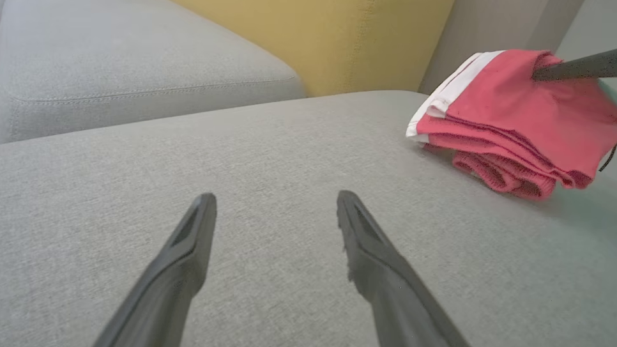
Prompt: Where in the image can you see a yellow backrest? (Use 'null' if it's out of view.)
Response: <312, 8>

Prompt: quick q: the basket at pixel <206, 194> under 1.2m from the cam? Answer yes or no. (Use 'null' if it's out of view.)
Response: null

